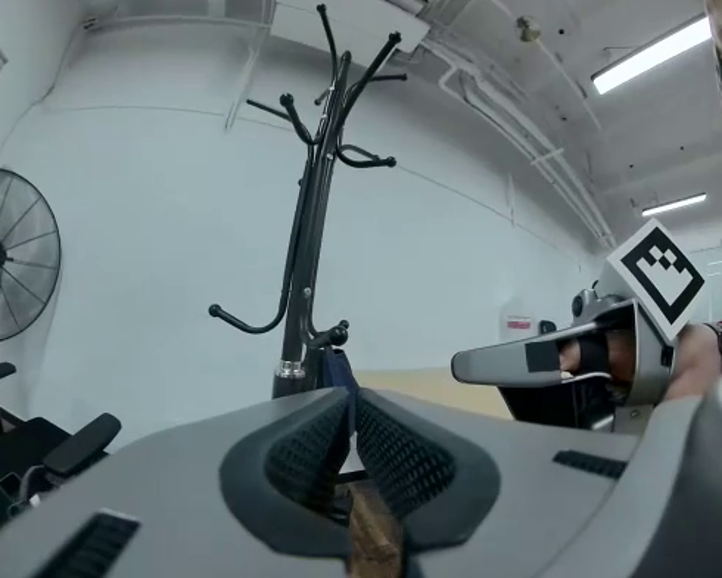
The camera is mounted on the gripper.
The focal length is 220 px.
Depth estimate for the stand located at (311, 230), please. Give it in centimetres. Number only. 35.3
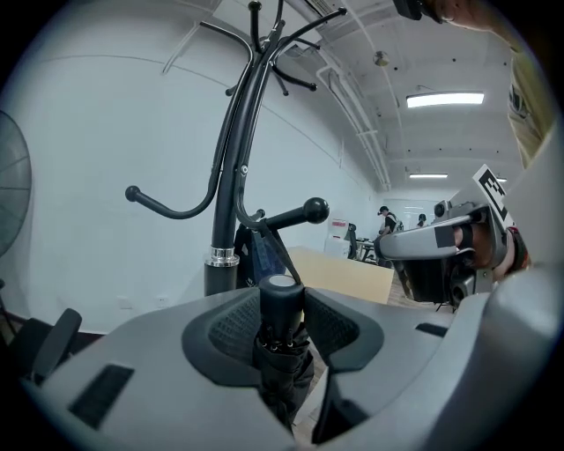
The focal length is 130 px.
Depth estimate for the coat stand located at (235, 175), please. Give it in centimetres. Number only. 17.9
